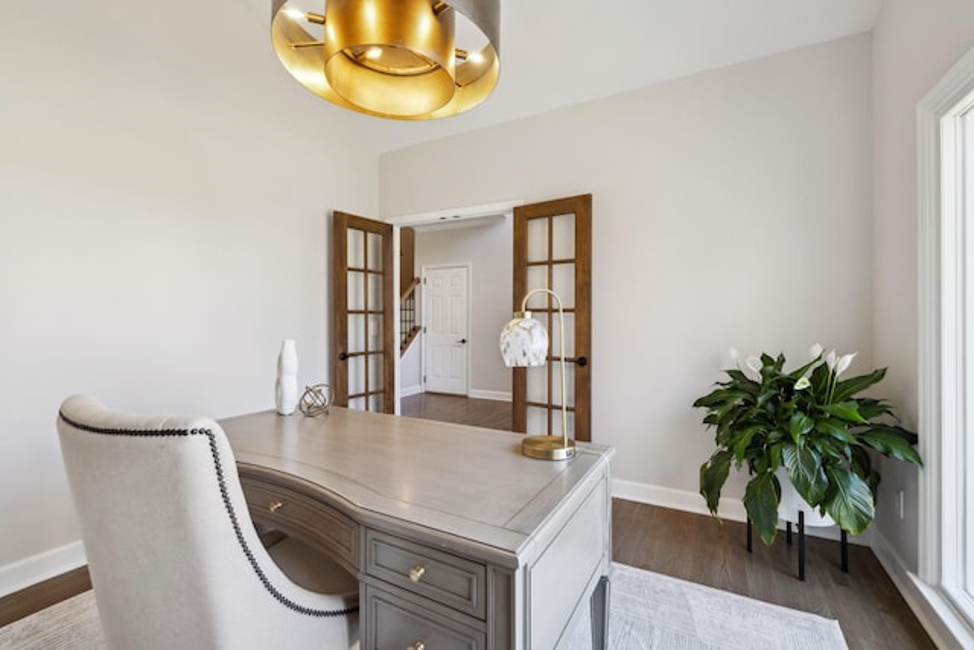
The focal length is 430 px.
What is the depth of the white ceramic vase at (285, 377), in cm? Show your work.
Endpoints: (287, 339), (287, 416)
True size ~ 34.9 cm
Apparent size = 416 - 339 = 77 px
Distance from the camera = focal length * true size / apparent size = 430 * 34.9 / 77 = 194.9 cm
